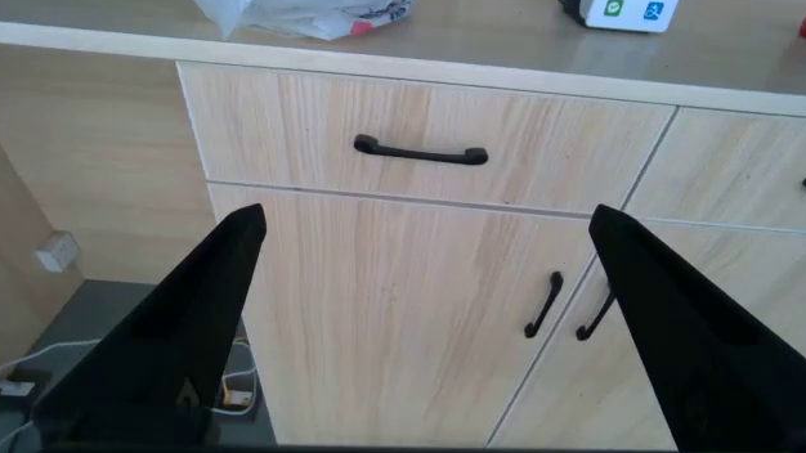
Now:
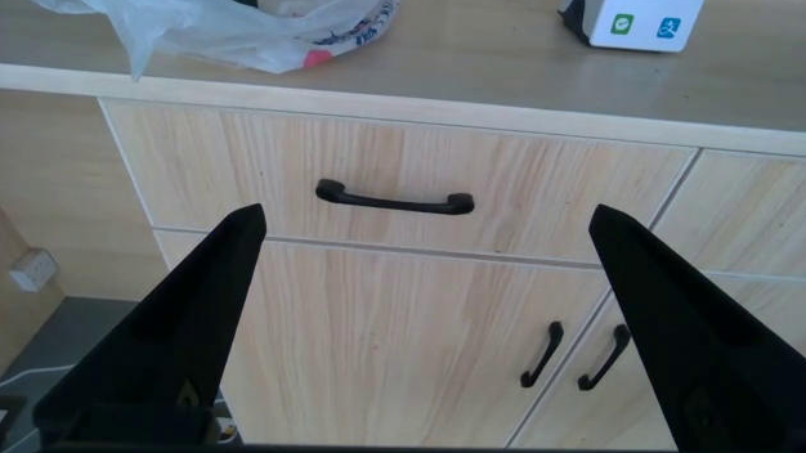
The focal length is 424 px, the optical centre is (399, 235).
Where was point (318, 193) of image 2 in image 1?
[356, 146]
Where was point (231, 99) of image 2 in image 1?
[288, 62]
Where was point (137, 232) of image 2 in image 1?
[158, 214]
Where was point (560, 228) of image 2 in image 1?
[561, 180]
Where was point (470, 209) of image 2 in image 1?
[484, 161]
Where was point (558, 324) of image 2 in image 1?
[558, 274]
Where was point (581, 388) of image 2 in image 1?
[578, 338]
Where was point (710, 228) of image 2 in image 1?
[688, 179]
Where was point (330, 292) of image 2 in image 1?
[358, 243]
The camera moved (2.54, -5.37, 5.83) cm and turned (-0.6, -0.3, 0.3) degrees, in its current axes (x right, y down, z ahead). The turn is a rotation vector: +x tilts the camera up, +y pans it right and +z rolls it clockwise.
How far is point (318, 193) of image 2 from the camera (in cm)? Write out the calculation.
Same point in image 1: (356, 146)
Lens distortion: small
With the camera's turn undone = (356, 146) rotated by (0.6, 0.3, -0.3) degrees = (358, 142)
Parallax in y = 142 - 193 = -51 px
Pixels from centre = 142 - 235 = -93 px
Depth = (focal length * move down - pixels from centre * move ahead) / parallax = (424 * (-5.37) - (-93) * 5.83) / (-51) = (-2276.88 - (-542.19)) / (-51) = -1734.69 / (-51) = 34.0 cm
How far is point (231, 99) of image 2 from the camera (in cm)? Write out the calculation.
Same point in image 1: (288, 62)
Lens distortion: small
With the camera's turn undone = (288, 62) rotated by (0.6, 0.3, -0.3) degrees = (289, 58)
Parallax in x = 289 - 231 = 58 px
Pixels from centre = 289 - 399 = -110 px
Depth = (focal length * move right - pixels from centre * move ahead) / parallax = (424 * 2.54 - (-110) * 5.83) / 58 = (1076.96 - (-641.3)) / 58 = 1718.26 / 58 = 29.6 cm
